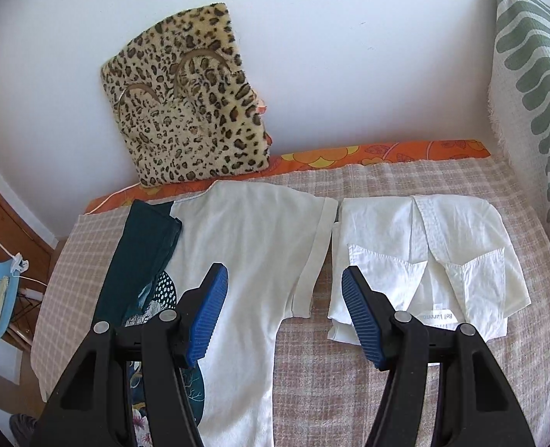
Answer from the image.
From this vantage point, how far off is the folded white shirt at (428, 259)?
23.0 centimeters
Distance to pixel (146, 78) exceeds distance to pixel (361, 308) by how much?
29.9 centimeters
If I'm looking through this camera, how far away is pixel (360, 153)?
43.4 centimeters
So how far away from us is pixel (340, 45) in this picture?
34.9 centimeters
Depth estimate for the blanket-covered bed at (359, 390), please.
19.9 centimeters
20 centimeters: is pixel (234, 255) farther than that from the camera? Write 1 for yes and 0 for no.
1
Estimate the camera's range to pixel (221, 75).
35.5 centimeters
